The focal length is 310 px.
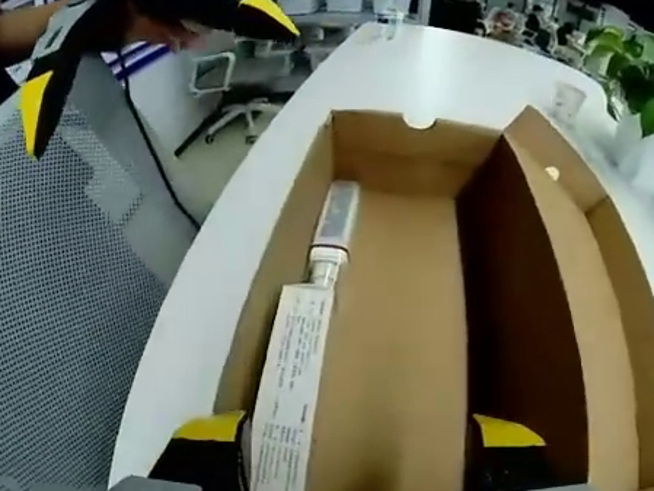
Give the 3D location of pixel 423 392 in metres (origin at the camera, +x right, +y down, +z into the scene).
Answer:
(0.061, 0.094, 0.174)

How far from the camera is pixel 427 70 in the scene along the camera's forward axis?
597 millimetres

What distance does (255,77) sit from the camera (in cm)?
168.9

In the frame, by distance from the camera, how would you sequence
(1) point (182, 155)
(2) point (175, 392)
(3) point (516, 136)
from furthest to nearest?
(1) point (182, 155), (3) point (516, 136), (2) point (175, 392)

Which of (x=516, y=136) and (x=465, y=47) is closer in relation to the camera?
(x=516, y=136)

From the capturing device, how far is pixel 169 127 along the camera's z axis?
1745 millimetres

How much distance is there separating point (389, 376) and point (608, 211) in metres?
0.288

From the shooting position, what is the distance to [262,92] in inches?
78.74

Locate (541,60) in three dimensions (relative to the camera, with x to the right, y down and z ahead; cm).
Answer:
(92.0, -87.0, 94.8)

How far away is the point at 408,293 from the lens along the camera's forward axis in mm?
223

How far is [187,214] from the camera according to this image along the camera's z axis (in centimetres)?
29.4

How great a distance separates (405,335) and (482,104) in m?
0.489

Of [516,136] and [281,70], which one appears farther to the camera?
[281,70]

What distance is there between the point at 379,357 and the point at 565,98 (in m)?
0.636

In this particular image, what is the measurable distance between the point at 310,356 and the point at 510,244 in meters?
0.155

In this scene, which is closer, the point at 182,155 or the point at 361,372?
the point at 361,372

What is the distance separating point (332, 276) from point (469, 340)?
0.109 meters

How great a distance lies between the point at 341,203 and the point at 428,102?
33.4cm

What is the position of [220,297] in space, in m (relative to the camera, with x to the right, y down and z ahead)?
(-0.086, 0.040, 0.234)

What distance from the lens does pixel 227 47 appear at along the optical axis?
1830 millimetres

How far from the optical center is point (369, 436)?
0.521 feet

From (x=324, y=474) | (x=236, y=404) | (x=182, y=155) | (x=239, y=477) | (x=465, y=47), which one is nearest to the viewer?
(x=239, y=477)

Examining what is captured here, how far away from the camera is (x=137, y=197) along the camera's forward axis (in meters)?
0.244
